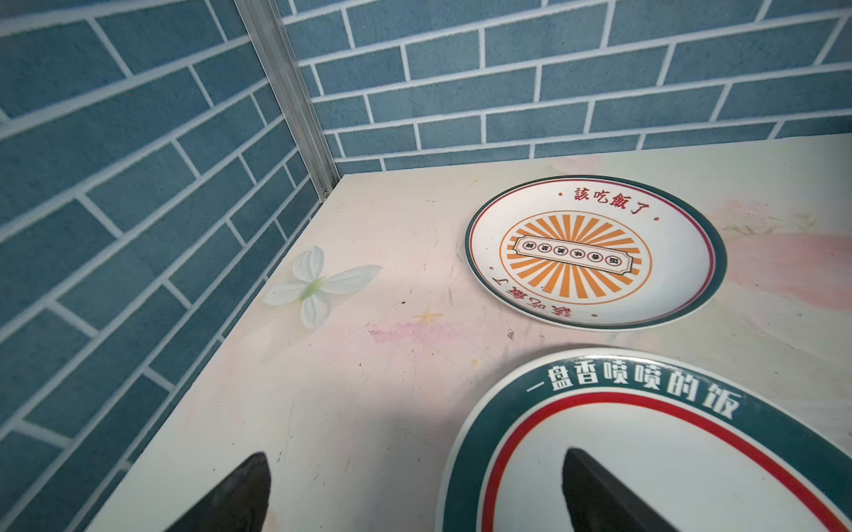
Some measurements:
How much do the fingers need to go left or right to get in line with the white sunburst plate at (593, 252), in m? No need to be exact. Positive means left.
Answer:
-0.15
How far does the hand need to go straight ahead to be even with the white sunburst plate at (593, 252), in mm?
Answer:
175
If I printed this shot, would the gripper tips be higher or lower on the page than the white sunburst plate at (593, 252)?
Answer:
lower
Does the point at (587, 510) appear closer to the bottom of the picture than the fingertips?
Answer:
yes
